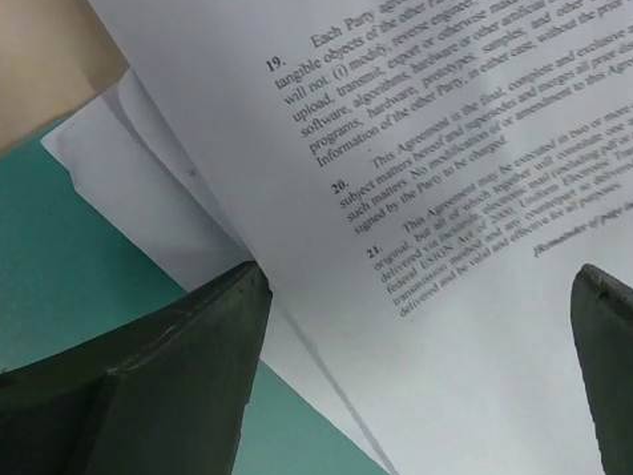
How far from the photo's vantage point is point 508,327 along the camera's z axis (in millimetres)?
193

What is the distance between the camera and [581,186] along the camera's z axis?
178 mm

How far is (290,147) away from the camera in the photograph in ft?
0.48

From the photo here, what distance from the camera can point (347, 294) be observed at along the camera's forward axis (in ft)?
0.55

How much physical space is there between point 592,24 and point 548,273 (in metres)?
0.08

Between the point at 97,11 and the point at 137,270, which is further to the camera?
the point at 137,270

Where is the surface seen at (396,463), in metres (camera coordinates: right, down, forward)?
(0.028, 0.077, 0.199)

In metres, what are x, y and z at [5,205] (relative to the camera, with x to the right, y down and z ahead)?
(-0.064, -0.007, 0.132)

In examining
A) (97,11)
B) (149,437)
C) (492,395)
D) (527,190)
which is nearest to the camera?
(149,437)

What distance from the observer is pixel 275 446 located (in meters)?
0.18

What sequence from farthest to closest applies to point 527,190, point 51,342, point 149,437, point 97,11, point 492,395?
point 492,395, point 527,190, point 51,342, point 97,11, point 149,437

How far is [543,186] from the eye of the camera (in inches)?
6.88

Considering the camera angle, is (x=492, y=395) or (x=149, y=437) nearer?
(x=149, y=437)

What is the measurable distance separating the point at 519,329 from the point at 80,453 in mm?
154

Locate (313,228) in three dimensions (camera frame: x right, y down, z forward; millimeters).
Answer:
(0, -3, 157)

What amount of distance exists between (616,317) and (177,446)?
0.274 ft

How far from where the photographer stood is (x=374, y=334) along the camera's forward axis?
175 mm

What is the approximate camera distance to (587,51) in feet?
0.52

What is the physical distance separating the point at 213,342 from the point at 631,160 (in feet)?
0.48

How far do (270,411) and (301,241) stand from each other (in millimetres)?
53

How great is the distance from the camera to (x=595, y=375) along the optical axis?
0.12 meters

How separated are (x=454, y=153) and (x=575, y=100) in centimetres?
4.3
